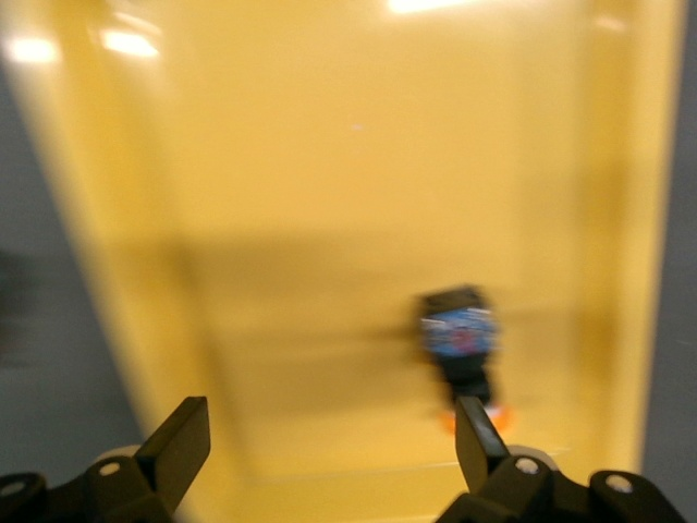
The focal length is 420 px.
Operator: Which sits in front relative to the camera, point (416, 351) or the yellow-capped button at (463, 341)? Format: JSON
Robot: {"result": "yellow-capped button at (463, 341)"}
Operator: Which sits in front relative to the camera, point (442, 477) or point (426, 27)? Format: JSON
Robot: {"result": "point (426, 27)"}
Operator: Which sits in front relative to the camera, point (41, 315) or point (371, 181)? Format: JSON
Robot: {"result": "point (371, 181)"}
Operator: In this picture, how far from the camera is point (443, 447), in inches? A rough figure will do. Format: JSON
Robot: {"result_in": 11}
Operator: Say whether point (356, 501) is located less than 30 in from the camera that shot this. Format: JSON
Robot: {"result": true}
